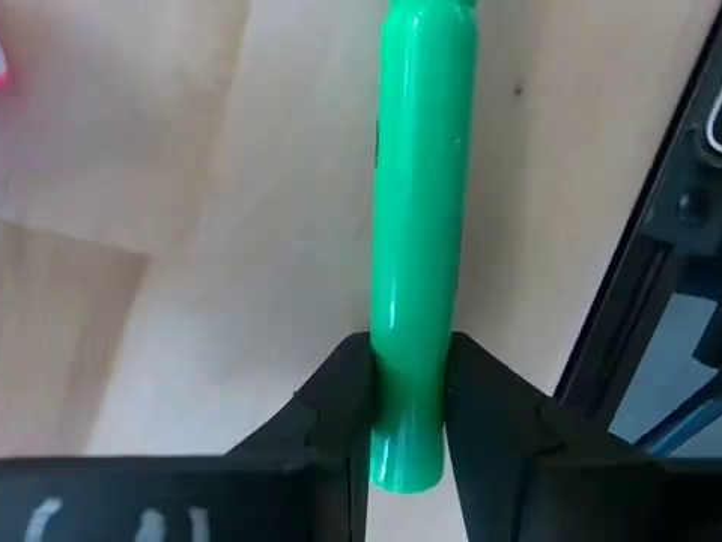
Looking at this photo, what's the depth of the surface at (121,71)?
a) 119 millimetres
b) 68 millimetres
b
What's the depth to the green marker @ (420,226)?
a) 36 millimetres
b) 17 millimetres
c) 76 millimetres
c
Straight-line distance, the table @ (154,301) to the green marker @ (420,226)?
a) 330 millimetres
b) 85 millimetres
c) 43 millimetres
d) 167 millimetres
c
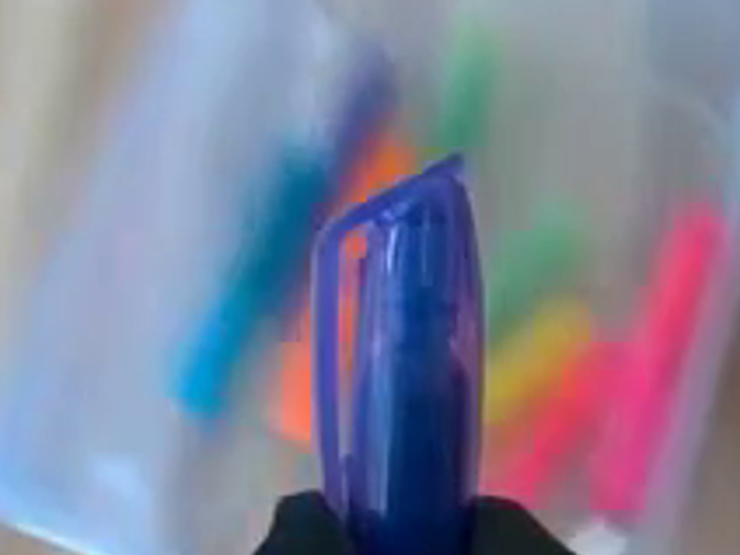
Looking at this photo, what's the depth of the surface at (459,47)?
a) 185 millimetres
b) 344 millimetres
c) 99 millimetres
d) 641 millimetres
b
What's the depth to the surface at (308,249)?
a) 514 millimetres
b) 833 millimetres
c) 317 millimetres
c
Straight-line distance, the blue marker @ (403,483) to the surface at (315,148)?
a) 130 millimetres
b) 247 millimetres
b
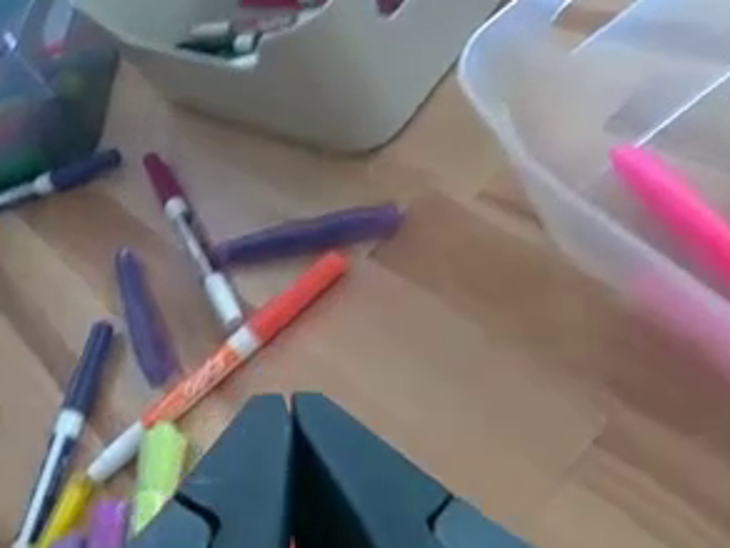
Looking at this photo, what's the depth of the surface at (161,193)?
a) 406 millimetres
b) 282 millimetres
a
What's the depth to the surface at (186,68)?
a) 391 millimetres
b) 805 millimetres
c) 561 millimetres
a
Straight-line distance, the surface at (261,431) to the surface at (186,68)?
a) 331 millimetres
b) 216 millimetres
c) 509 millimetres
d) 140 millimetres
a
